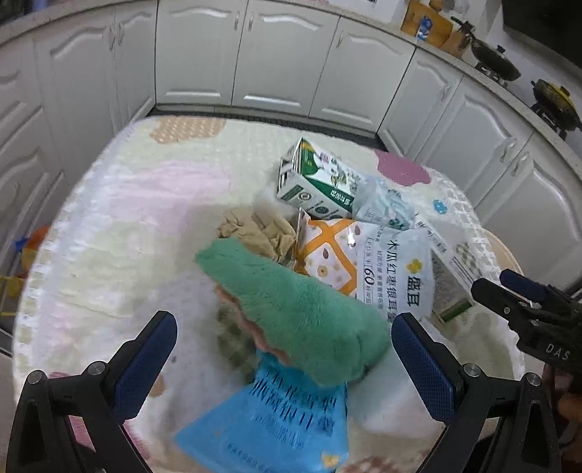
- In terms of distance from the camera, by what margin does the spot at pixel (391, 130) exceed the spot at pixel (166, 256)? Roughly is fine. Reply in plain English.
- My estimate is 1.17 m.
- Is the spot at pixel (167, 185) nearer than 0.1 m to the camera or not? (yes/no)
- no
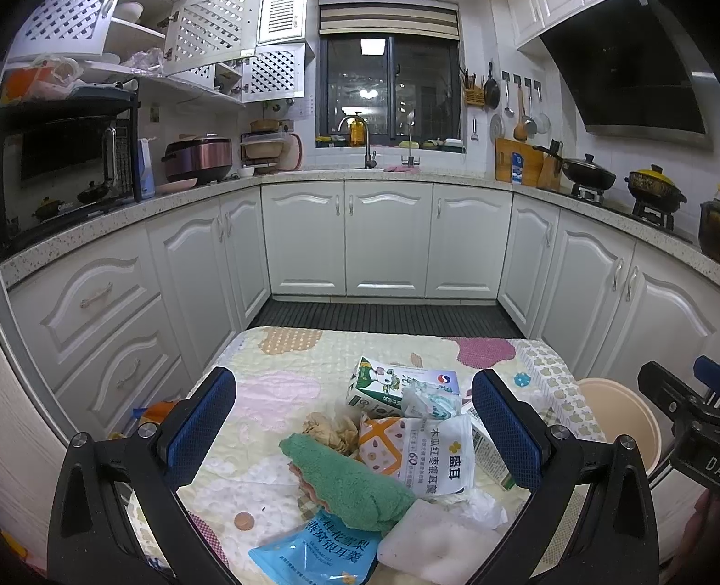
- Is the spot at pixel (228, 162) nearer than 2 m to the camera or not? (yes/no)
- yes
